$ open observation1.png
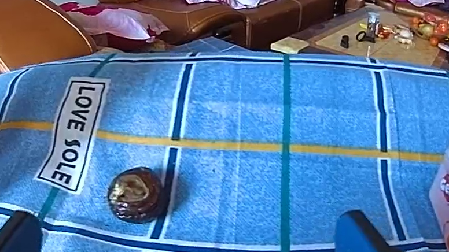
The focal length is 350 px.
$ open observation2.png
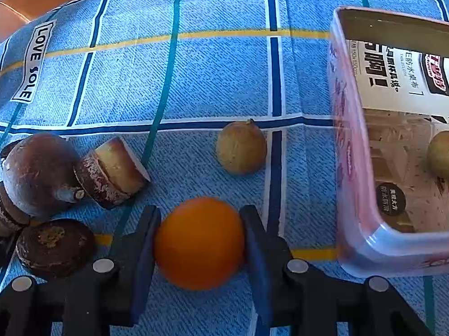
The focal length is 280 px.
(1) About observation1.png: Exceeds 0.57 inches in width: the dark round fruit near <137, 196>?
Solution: yep
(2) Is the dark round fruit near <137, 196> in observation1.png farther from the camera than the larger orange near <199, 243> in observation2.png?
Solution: yep
